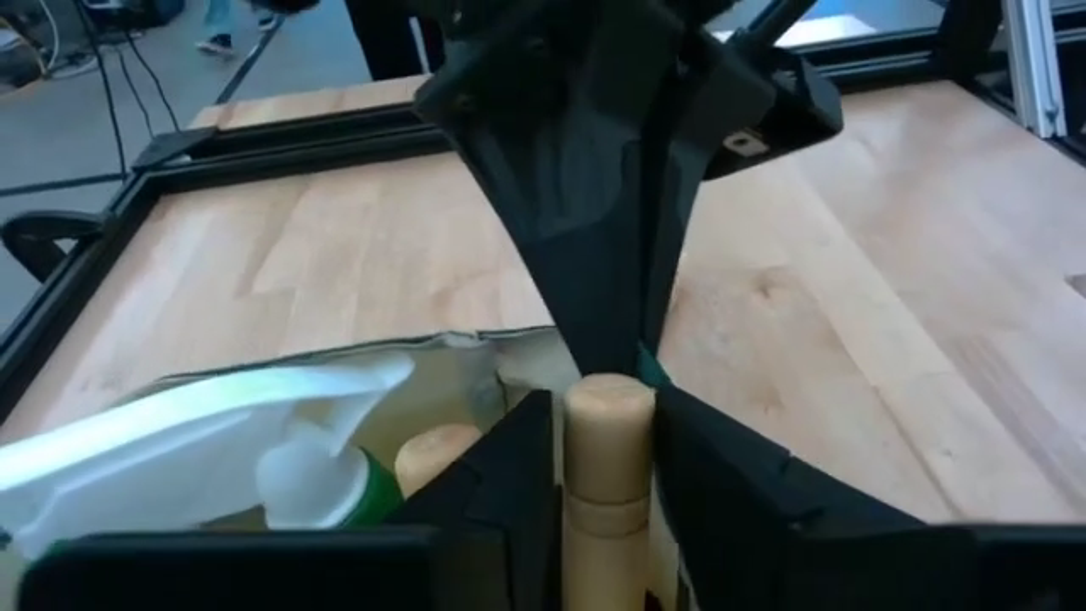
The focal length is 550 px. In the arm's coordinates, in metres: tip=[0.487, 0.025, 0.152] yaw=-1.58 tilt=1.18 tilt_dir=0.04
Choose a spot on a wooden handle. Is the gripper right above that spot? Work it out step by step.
Wooden handle: pixel (606, 450)
Where the gripper would land: (598, 406)
Error right in the image ~ 0.001 m
Error up in the image ~ -0.014 m
Image right, in the arm's axes = (cos(yaw), sin(yaw)) = (cos(-1.58), sin(-1.58)) = (-0.009, -1.000)
Image up, in the arm's axes = (-sin(yaw), cos(yaw)) = (1.000, -0.009)
Move = error right * image right + error up * image up = 0.001 * (-0.009, -1.000) + (-0.014) * (1.000, -0.009) = (-0.014, -0.001) m
Goal = tip + move = (0.487, 0.025) + (-0.014, -0.001) = (0.473, 0.024) m
Distance to move = sqrt((-0.014)**2 + (-0.001)**2) = 0.014 m
Lined up (within 0.02 m)? 0.014 < 0.02, so yes
